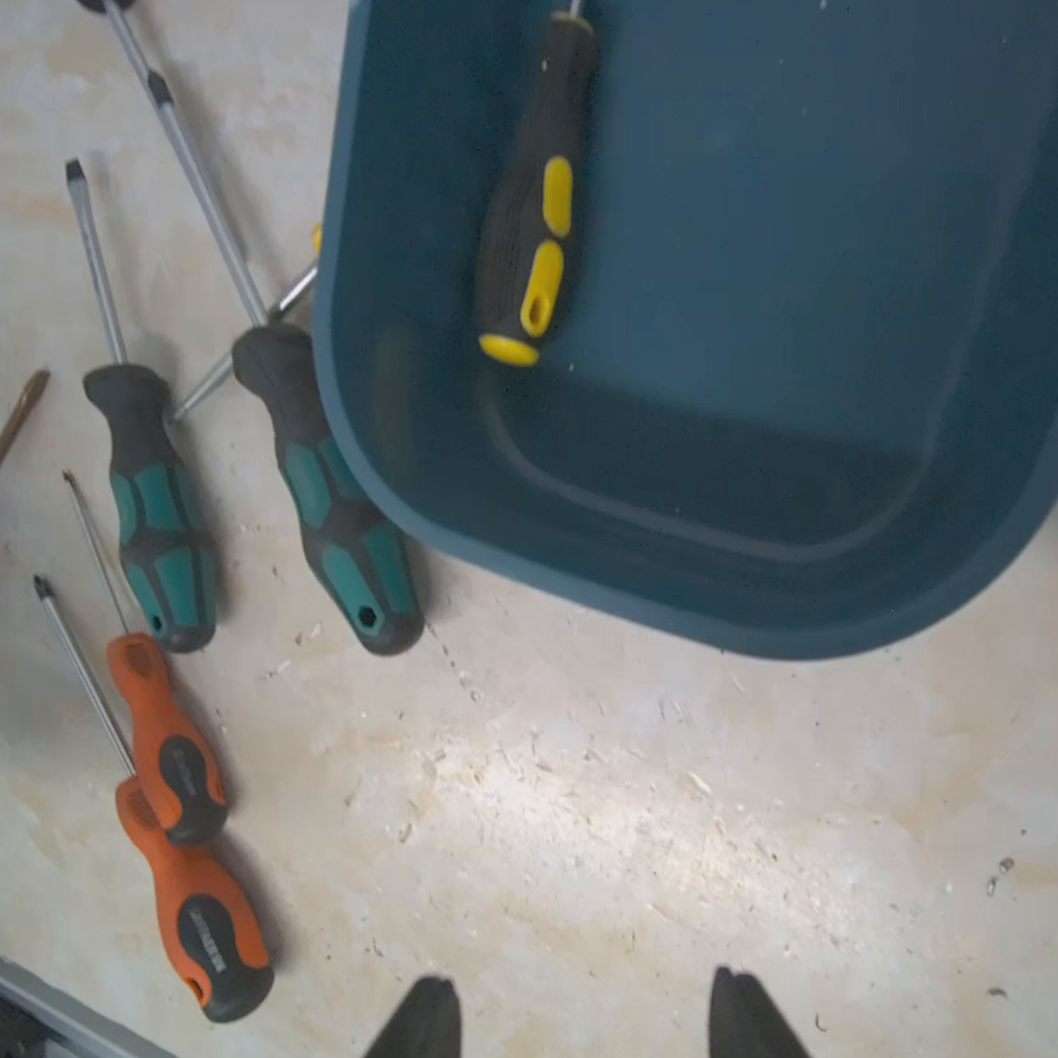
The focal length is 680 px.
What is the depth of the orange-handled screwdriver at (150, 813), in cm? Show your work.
Actual size ≈ 19.8 cm
Endpoints: (34, 580), (249, 1011)
Size in the image = √((249 - 34)² + (1011 - 580)²) = 482 px
Depth = focal length · actual size / size in the image = 680 · 19.8 / 482 = 27.9 cm
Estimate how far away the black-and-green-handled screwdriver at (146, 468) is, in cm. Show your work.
Actual size ≈ 17.9 cm
Endpoints: (69, 161), (192, 650)
Size in the image = √((192 - 69)² + (650 - 161)²) = 504 px
Depth = focal length · actual size / size in the image = 680 · 17.9 / 504 = 24.2 cm
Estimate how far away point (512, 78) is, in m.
0.191
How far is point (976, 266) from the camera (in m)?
0.172
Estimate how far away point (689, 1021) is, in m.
0.228
